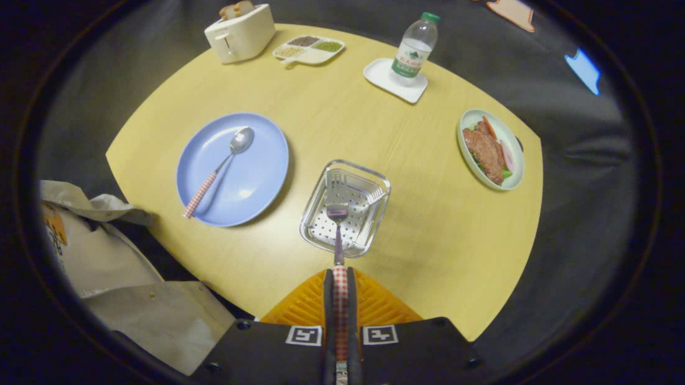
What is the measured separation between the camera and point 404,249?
0.306 m

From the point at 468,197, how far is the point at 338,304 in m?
0.330

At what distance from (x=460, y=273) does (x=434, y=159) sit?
247 millimetres

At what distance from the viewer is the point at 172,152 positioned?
319 mm

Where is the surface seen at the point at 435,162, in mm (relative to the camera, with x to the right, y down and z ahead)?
(170, -62, 339)

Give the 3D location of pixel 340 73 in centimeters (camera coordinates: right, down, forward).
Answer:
(-0.5, -30.9, 38.2)

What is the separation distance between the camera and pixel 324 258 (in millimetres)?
297

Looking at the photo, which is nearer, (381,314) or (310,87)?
(381,314)

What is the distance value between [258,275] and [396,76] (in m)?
0.513

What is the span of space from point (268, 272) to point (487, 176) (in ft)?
1.423

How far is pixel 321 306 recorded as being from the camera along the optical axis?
0.300ft

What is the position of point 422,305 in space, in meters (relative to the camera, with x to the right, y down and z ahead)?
(0.141, 0.230, 0.285)

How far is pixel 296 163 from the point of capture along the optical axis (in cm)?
33.1

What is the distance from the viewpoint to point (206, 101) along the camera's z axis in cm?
35.3

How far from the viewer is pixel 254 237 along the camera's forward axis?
29.9 cm

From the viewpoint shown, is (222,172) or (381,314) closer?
(381,314)

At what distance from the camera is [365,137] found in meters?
0.345

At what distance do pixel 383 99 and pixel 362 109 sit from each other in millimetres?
60

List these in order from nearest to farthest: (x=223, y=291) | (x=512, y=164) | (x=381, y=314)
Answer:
1. (x=381, y=314)
2. (x=223, y=291)
3. (x=512, y=164)

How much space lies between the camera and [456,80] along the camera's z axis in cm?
40.6

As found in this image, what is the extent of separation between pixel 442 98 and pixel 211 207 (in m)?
0.540

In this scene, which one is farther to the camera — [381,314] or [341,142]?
[341,142]

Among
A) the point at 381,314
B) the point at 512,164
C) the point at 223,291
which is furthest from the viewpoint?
the point at 512,164
